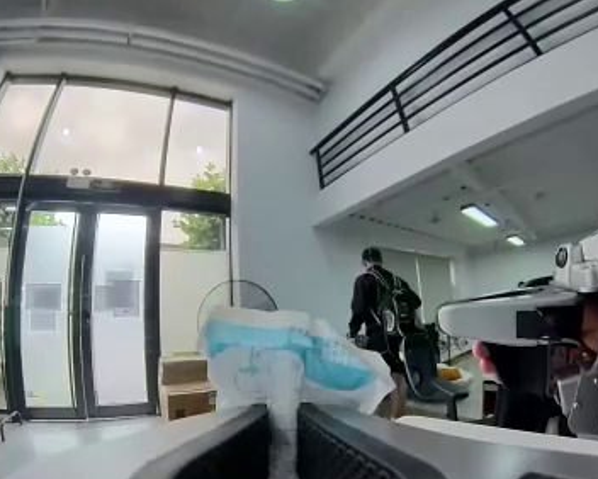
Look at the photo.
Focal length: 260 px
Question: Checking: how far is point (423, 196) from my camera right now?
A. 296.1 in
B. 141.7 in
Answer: B.

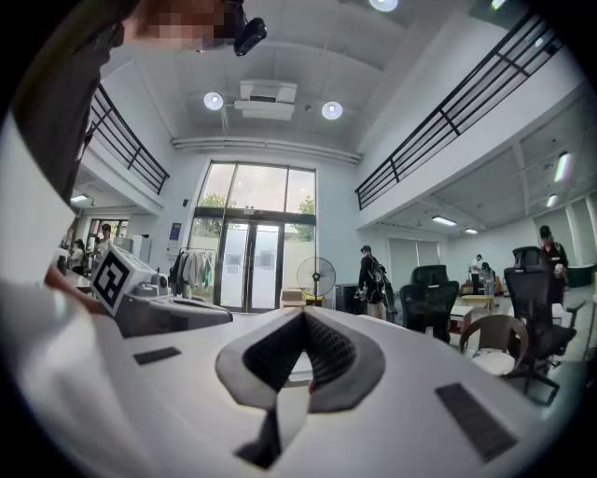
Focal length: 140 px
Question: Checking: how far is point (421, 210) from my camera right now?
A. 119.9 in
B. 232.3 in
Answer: A.

